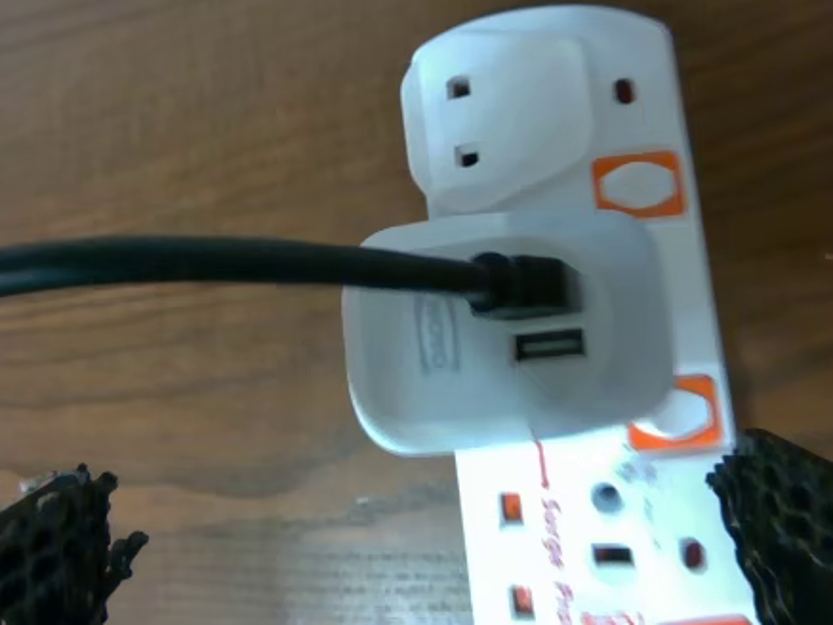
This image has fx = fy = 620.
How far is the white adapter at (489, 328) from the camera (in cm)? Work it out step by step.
Physical size ≈ 6.4 cm
Edges: (348, 349), (665, 303)
Apparent size = sqrt((665 - 348)^2 + (349 - 303)^2) = 320 px
Distance from the camera = focal length * physical size / apparent size = 620 * 6.4 / 320 = 12.4 cm
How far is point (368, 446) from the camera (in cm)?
19.0
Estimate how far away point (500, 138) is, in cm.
15.2
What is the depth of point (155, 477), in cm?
21.6
